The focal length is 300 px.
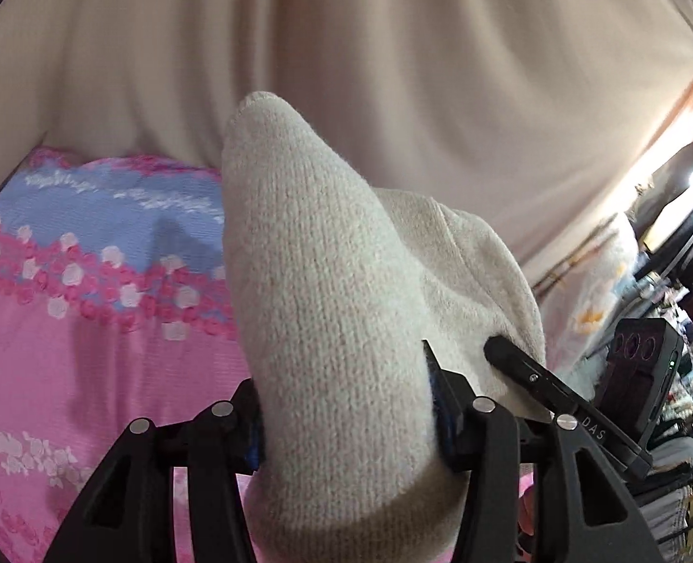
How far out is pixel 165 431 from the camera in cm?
6.8

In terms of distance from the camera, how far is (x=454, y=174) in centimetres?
50.6

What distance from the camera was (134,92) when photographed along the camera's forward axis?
315mm

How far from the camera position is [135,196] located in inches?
16.69

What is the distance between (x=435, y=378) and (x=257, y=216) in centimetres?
8.1

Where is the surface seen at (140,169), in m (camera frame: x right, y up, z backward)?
(-0.418, 0.222, -0.461)

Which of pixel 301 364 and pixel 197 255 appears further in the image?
pixel 197 255

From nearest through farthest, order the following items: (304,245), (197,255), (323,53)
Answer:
(304,245), (323,53), (197,255)

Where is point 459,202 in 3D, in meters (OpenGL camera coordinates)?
(0.233, 0.163, -0.565)

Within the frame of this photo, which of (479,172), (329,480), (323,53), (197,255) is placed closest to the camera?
(329,480)

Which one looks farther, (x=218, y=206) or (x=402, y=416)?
(x=218, y=206)

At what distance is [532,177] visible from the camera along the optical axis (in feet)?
1.700

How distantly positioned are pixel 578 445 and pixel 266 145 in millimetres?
151

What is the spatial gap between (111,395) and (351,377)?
0.370 metres

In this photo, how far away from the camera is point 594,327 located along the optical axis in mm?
746

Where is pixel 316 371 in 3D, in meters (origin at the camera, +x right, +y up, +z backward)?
(-0.008, -0.024, -0.078)

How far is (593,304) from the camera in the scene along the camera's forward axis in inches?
29.48

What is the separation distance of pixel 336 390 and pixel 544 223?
0.802 meters

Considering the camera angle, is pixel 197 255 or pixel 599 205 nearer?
pixel 197 255

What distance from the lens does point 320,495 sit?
0.210 ft

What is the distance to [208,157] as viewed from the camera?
20.20 inches

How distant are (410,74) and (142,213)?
0.491m

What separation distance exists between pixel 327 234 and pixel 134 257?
0.429 metres
